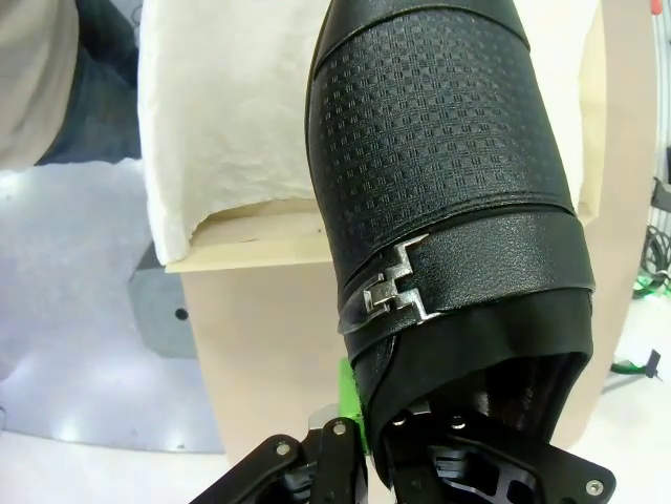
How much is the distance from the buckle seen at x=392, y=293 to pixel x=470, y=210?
30 millimeters

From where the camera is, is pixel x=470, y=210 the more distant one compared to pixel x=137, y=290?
no

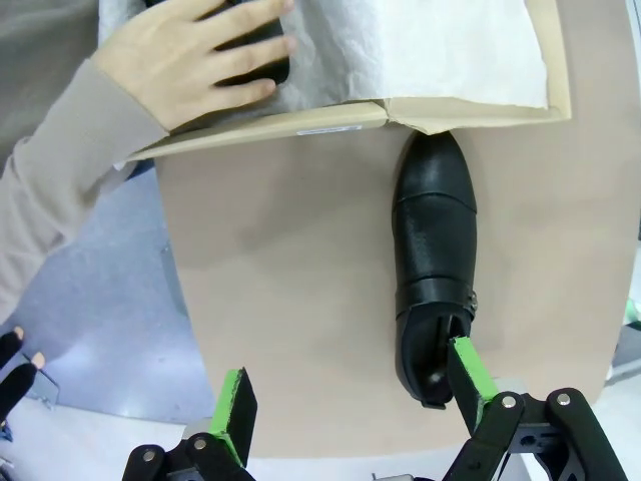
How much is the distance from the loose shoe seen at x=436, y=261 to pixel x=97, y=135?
286 millimeters

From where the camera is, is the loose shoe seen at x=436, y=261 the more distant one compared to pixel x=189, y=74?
yes

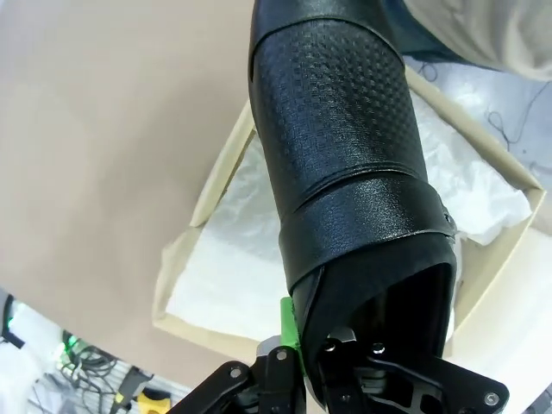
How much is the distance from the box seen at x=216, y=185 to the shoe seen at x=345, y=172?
169 millimeters

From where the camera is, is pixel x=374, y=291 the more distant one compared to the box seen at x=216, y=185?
no

